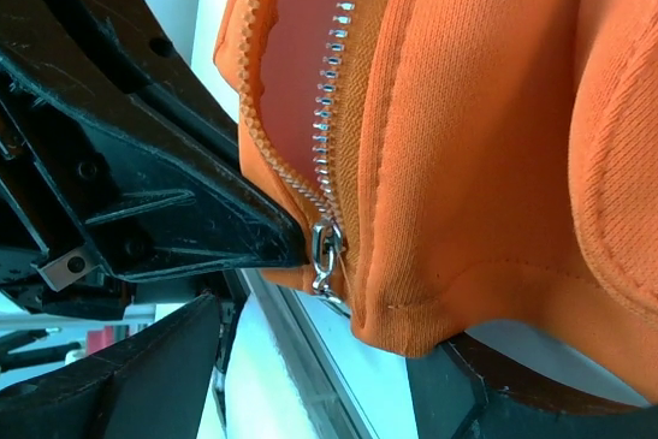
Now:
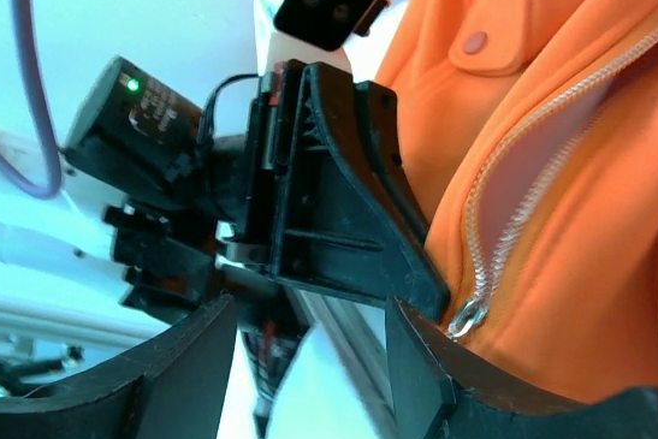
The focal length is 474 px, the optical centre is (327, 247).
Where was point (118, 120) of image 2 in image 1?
moved
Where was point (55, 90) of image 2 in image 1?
out of view
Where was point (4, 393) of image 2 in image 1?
out of view
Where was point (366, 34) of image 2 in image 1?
out of view
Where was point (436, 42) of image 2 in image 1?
out of view
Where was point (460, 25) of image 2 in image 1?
out of view
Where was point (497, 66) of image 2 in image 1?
out of view
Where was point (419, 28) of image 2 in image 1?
out of view
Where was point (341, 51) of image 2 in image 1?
out of view
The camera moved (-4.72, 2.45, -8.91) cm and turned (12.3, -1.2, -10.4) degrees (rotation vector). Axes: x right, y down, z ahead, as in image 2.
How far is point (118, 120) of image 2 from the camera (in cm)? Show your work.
Same point in image 1: it moved, so can't triangulate
Depth by eye ≈ 24.7 cm
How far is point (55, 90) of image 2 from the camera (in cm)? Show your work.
Same point in image 1: out of view, so can't triangulate
Depth by eye ≈ 62.4 cm
